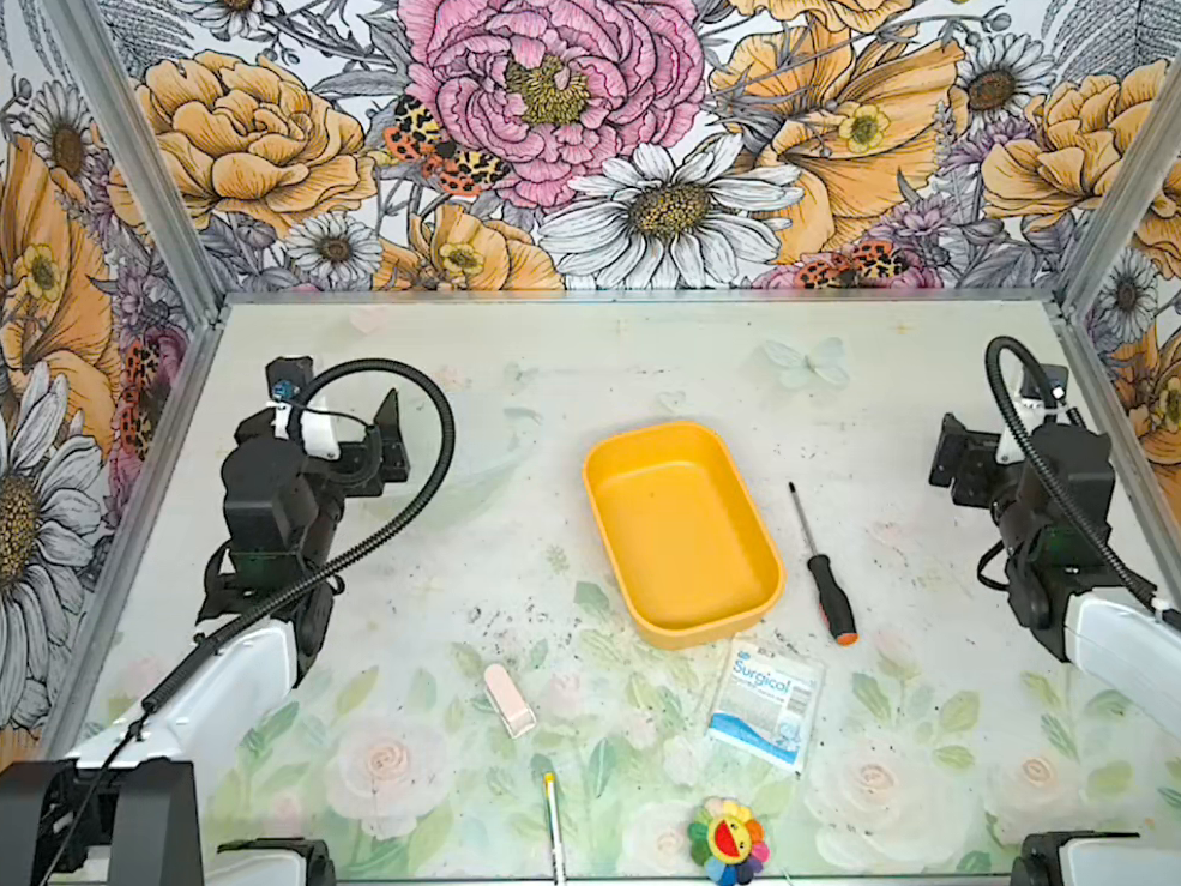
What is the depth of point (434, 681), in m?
0.901
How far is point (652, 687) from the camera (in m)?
0.896
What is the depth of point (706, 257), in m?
1.239
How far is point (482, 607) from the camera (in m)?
0.949
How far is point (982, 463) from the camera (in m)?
0.814
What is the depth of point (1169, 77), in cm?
102.5
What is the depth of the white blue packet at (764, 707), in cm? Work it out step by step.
Physical span: about 9.8 cm
Edges: (714, 694), (815, 720)
Span in pixels = sqrt((815 - 714)^2 + (720 - 694)^2) = 104 px
Focal length: about 910 px
Depth = focal length * physical span / span in pixels = 910 * 9.8 / 104 = 85.8 cm
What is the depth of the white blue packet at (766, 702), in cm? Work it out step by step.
Physical span: about 10.4 cm
Edges: (753, 754), (780, 650)
Span in pixels = sqrt((780 - 753)^2 + (754 - 650)^2) = 107 px
Depth = focal length * physical span / span in pixels = 910 * 10.4 / 107 = 88.4 cm
